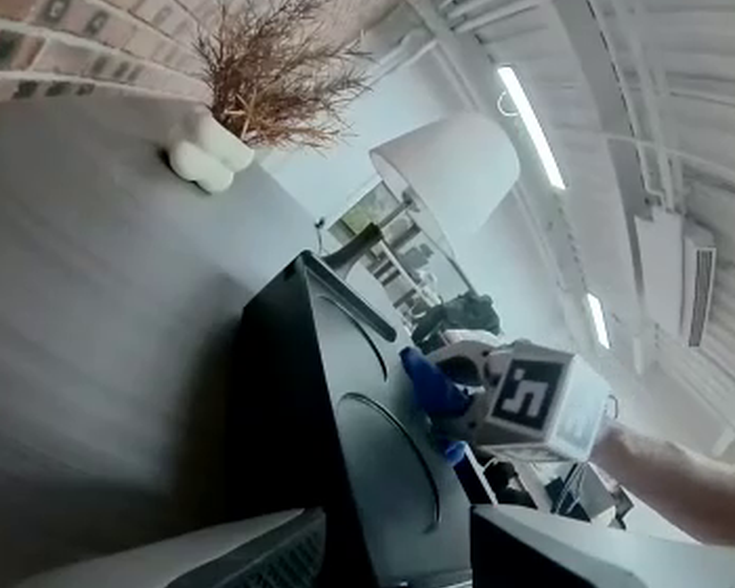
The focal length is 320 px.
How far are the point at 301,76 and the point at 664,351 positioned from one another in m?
4.64

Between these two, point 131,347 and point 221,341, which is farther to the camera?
point 221,341

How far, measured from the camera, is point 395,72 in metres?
3.03

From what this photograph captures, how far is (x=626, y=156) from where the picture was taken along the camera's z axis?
76.24 inches

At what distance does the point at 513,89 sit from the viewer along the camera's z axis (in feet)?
6.99

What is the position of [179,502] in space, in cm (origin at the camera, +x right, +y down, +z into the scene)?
(-8.9, 9.3, 11.6)

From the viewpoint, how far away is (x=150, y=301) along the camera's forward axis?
194mm

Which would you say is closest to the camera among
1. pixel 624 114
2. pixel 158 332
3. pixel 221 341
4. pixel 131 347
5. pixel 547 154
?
pixel 131 347

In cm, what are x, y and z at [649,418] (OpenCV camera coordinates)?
(358.5, 146.1, 294.8)

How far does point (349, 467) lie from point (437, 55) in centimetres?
351.1

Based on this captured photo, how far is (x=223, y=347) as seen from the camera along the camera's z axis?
0.743 ft

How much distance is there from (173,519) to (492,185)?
49.4 centimetres

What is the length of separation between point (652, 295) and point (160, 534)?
3691mm

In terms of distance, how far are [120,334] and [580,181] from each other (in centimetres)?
341.7

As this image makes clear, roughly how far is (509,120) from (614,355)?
3.35 meters

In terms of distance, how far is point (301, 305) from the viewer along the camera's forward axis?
0.19 meters

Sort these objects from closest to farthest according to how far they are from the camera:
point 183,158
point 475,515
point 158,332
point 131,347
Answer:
1. point 475,515
2. point 131,347
3. point 158,332
4. point 183,158

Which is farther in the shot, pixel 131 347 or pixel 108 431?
pixel 131 347

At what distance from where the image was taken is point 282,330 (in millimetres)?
187

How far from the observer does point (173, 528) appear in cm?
10.4

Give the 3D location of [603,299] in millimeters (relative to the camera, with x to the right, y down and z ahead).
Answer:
(2959, -21, 3425)

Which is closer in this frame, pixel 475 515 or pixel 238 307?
pixel 475 515

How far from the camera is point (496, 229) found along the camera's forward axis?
3565 millimetres
